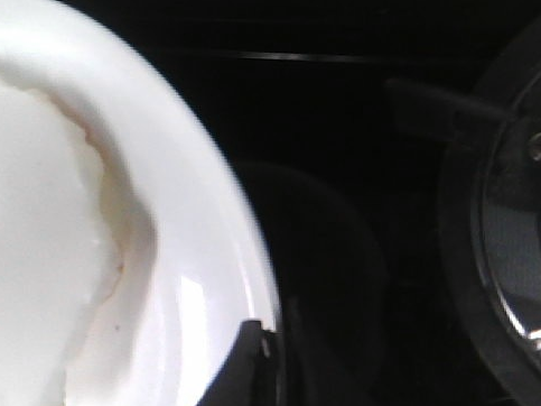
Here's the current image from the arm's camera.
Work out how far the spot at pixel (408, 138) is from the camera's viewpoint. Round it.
22 centimeters
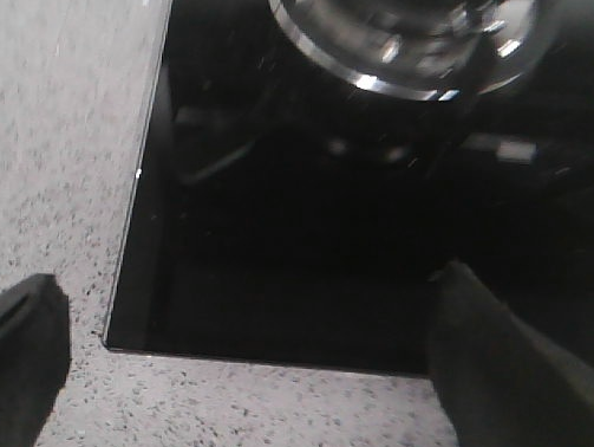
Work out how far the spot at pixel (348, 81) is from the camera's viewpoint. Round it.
32 centimeters
